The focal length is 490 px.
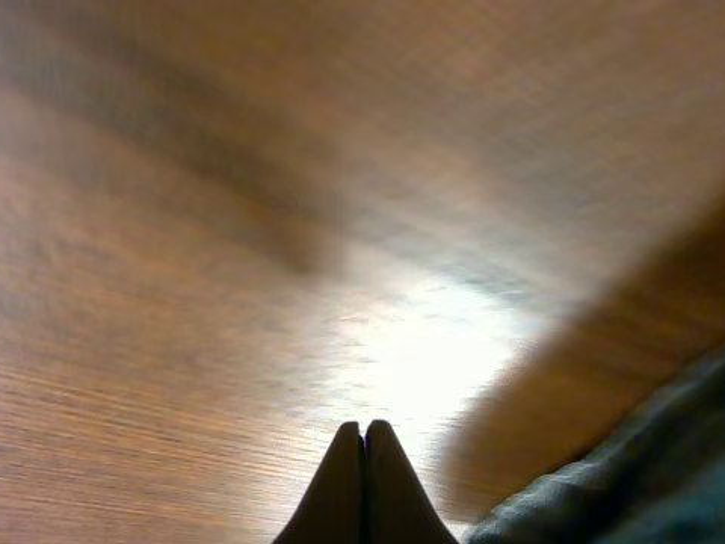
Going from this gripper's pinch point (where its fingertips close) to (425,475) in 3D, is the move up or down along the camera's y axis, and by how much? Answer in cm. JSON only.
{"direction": "down", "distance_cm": 3.0}

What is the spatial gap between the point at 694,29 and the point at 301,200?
7.8cm

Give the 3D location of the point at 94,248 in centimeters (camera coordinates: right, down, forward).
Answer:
(-5.0, -0.4, 9.2)

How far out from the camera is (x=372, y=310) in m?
0.112

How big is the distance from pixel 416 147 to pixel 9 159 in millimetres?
69

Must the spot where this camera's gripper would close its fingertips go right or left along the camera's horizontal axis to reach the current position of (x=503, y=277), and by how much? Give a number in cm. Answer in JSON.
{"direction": "right", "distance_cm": 3.2}

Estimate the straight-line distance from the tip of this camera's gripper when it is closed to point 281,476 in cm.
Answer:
5.9

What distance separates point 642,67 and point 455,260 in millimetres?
51

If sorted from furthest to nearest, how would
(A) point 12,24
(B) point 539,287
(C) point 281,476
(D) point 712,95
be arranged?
1. (C) point 281,476
2. (B) point 539,287
3. (D) point 712,95
4. (A) point 12,24

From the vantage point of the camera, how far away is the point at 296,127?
0.280 feet

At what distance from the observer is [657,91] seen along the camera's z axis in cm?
9.2

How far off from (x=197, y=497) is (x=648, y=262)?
138 mm

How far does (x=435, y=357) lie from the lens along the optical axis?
124 mm

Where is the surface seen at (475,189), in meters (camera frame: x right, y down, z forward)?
(0.023, -0.016, 0.098)

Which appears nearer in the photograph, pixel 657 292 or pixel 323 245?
pixel 323 245

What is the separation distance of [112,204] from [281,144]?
3.2 centimetres

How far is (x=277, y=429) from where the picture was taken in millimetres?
130

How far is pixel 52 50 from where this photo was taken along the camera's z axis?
2.89 inches

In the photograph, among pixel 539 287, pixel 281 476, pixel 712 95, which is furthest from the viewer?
pixel 281 476

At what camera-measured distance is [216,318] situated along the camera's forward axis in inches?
4.17

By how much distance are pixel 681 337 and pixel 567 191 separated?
6.8cm

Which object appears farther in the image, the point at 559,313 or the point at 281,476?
the point at 281,476

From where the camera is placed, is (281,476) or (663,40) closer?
(663,40)

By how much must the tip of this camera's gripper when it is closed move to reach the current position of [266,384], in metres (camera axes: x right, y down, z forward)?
(-0.024, -0.007, 0.025)

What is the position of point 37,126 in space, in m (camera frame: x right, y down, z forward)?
(-0.052, -0.023, 0.079)

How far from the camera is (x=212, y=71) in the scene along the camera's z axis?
78 millimetres

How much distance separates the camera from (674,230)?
11.3 cm
